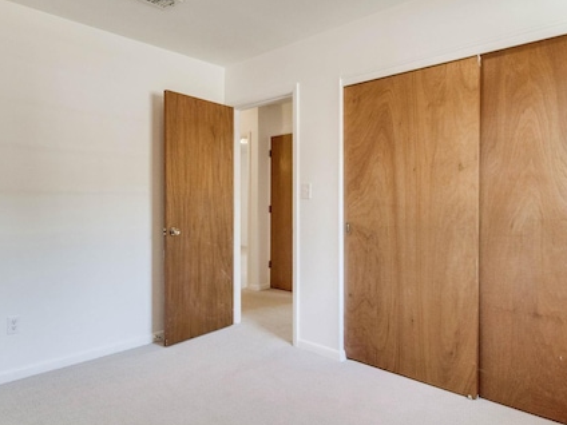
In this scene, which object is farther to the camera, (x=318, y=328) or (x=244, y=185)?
(x=244, y=185)

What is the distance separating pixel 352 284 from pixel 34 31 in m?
2.83

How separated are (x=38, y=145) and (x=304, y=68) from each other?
2028mm

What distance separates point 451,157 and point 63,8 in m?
2.72

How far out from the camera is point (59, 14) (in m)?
2.60

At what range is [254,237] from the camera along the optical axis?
527 centimetres

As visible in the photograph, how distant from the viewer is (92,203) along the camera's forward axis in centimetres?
283

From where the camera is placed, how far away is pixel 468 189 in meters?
2.29

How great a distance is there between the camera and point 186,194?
323 centimetres

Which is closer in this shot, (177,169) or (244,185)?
(177,169)

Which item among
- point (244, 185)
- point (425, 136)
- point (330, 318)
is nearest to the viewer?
point (425, 136)

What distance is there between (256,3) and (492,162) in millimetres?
1764

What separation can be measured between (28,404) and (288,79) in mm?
2864

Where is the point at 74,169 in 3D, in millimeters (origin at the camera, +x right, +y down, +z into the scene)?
(-1531, -316, 2730)

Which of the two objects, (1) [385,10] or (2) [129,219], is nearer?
(1) [385,10]

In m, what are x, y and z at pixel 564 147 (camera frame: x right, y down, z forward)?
(1.44, -0.33, 1.98)

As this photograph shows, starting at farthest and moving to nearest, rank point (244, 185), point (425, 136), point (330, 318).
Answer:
point (244, 185)
point (330, 318)
point (425, 136)

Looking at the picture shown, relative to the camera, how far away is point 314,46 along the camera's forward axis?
296 centimetres

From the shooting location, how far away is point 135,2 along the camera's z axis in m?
2.43

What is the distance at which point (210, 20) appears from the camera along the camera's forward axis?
269 centimetres

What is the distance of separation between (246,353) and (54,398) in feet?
4.26

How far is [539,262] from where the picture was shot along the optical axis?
2.07 meters

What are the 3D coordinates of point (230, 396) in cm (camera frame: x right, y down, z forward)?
(-32, 111, 227)
